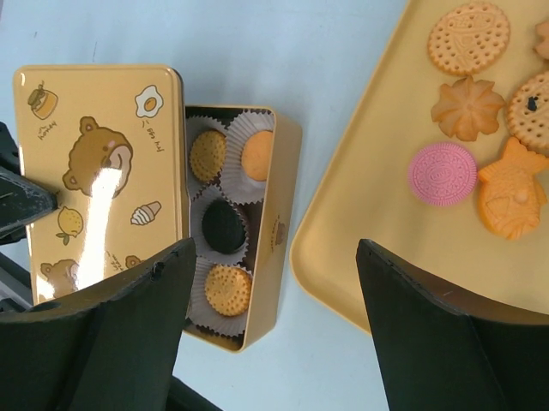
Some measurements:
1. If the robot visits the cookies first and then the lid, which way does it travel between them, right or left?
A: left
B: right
A
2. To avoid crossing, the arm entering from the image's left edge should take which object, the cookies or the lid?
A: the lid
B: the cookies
A
